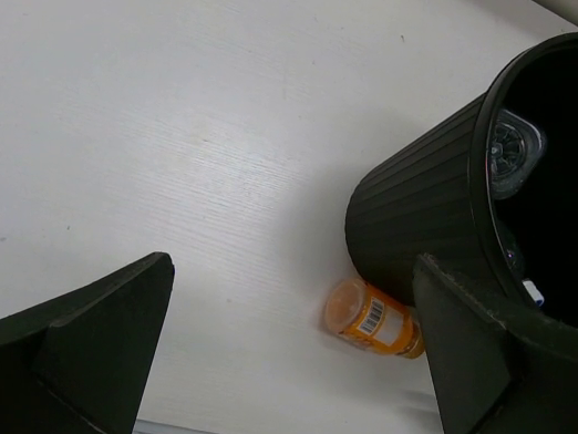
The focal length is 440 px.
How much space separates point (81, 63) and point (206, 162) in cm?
16.2

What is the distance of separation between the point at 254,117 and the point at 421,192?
23.9cm

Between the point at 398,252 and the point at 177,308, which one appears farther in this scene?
the point at 177,308

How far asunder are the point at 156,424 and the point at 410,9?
1.945 ft

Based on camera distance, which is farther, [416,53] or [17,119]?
[416,53]

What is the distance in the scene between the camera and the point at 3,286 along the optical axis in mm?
414

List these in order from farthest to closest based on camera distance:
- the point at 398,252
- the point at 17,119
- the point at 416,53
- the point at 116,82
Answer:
the point at 416,53 → the point at 116,82 → the point at 17,119 → the point at 398,252

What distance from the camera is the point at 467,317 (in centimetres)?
9.6

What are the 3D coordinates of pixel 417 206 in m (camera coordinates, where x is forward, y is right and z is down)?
(0.341, 0.102, -0.008)

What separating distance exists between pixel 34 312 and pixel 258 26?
0.49 meters

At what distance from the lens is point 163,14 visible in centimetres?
48.7

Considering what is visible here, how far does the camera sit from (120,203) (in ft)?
1.48

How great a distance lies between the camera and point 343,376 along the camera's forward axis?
1.623ft

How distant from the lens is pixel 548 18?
0.66 m

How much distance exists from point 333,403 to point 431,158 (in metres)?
0.31

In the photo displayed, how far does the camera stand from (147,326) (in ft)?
0.43

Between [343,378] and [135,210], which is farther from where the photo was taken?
[343,378]

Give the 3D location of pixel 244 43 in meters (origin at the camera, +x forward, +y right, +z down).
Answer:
(0.510, -0.052, -0.203)

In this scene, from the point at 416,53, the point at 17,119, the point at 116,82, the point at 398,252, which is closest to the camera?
the point at 398,252

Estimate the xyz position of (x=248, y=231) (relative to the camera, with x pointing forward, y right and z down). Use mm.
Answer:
(485, -44, 17)

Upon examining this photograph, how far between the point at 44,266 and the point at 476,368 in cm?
43.3

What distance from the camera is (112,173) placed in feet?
1.49

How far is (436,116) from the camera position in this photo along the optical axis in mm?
575
